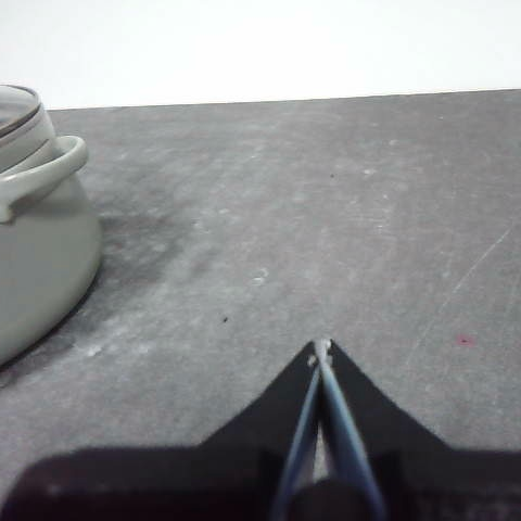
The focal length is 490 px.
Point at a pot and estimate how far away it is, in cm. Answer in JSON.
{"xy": [20, 250], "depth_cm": 29.0}
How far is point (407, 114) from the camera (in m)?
0.663
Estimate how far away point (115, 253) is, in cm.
43.1
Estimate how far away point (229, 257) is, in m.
0.405
